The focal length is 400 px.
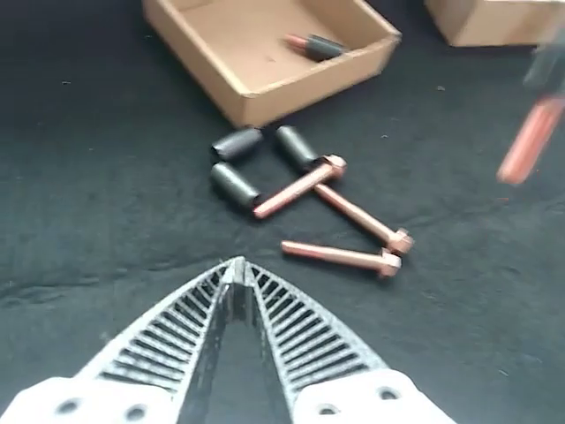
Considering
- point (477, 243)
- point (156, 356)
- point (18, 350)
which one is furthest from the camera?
point (477, 243)

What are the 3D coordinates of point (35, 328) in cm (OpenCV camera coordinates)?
(-12.1, 6.3, 20.5)

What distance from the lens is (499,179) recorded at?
314 millimetres

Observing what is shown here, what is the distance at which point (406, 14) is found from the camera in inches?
15.75

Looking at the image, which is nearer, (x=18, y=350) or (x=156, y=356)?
(x=156, y=356)

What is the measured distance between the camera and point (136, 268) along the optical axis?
230mm

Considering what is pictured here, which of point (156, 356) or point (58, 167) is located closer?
point (156, 356)

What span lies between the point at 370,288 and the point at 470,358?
2.76 inches

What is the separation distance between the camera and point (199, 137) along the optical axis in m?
0.283

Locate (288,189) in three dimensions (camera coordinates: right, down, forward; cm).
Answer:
(1.0, -1.0, 26.4)

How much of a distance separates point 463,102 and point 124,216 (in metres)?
0.292

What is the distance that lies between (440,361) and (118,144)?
24.2 centimetres

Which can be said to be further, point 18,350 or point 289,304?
point 18,350

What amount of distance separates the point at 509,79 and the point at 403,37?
107 mm

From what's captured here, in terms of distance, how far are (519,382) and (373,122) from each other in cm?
20.1

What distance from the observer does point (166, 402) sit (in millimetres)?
71

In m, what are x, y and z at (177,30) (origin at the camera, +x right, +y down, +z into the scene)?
(-0.069, -0.128, 0.295)

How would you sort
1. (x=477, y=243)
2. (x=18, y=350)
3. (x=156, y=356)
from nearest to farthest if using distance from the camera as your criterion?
(x=156, y=356) → (x=18, y=350) → (x=477, y=243)

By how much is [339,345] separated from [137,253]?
17.1 cm

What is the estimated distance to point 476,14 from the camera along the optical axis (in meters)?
0.368

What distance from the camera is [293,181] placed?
279 mm

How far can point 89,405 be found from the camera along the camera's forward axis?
69 mm

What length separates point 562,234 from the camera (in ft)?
0.982
